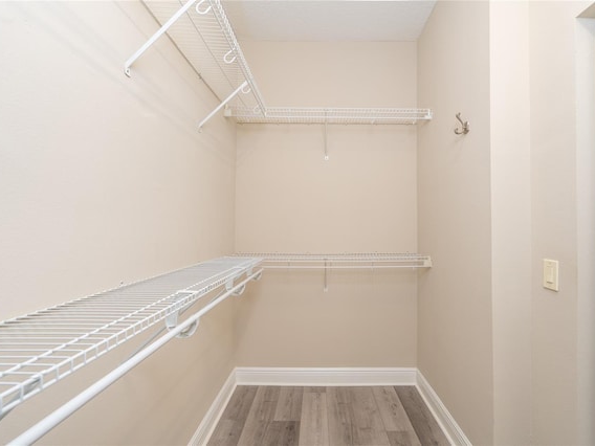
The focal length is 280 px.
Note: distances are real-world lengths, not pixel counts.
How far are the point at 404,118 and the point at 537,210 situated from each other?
1102mm

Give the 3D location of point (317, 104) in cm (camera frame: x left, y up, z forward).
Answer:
(-16, 95, 223)

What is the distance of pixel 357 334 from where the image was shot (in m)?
2.20

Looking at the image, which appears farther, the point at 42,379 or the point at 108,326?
the point at 108,326

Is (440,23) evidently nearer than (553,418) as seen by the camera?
No

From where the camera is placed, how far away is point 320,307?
222 cm

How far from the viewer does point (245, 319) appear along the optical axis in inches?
88.3

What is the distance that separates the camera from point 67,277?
0.78 m

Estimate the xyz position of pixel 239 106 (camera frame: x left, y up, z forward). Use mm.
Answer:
(428, 864, 2083)

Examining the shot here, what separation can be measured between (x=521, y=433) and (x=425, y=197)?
138 centimetres

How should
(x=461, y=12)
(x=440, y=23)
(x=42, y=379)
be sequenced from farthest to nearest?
1. (x=440, y=23)
2. (x=461, y=12)
3. (x=42, y=379)

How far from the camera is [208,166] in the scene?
5.64 feet

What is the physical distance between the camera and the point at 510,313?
3.99ft

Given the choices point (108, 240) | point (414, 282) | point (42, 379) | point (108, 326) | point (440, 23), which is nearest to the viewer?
point (42, 379)

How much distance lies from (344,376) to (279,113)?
6.90 ft

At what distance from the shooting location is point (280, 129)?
2.23 meters

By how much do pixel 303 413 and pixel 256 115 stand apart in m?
2.09

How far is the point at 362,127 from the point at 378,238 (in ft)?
2.91

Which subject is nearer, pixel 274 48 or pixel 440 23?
pixel 440 23

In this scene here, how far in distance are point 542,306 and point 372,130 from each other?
5.16 feet

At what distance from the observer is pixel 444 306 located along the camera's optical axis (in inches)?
67.1

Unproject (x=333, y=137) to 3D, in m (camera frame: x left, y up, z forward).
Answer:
(-0.29, 0.68, 2.22)

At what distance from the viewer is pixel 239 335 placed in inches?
88.3
